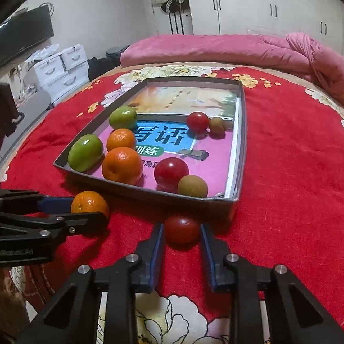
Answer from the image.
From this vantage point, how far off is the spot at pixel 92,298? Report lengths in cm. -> 5.3 cm
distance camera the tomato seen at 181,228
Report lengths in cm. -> 11.8 cm
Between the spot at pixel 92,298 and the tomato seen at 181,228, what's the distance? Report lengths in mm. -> 81 mm
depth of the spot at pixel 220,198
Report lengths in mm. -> 109 mm
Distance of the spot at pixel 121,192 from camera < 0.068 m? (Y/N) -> N
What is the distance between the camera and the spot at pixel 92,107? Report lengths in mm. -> 339 mm
